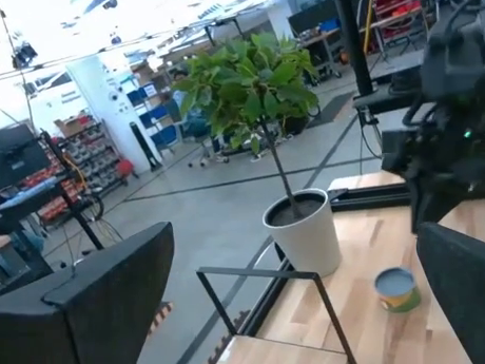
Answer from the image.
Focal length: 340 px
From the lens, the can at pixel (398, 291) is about 51.7cm away.
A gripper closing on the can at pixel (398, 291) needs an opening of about 5.6cm.
